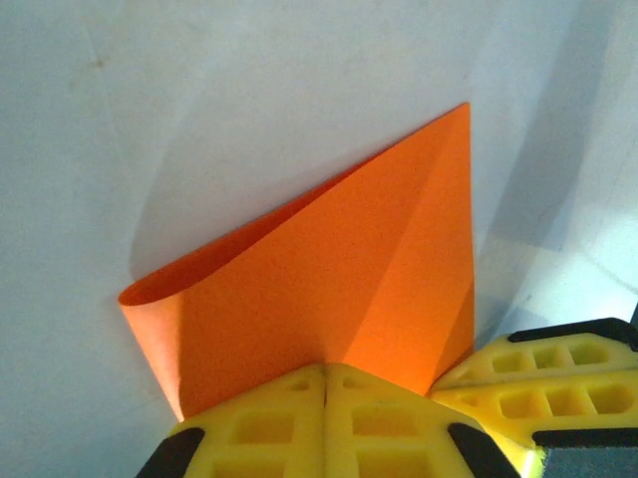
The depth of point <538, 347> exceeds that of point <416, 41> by 2 inches.
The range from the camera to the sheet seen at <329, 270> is 3 inches.
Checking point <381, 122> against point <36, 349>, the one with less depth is point <36, 349>.
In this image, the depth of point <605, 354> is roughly 5 inches.
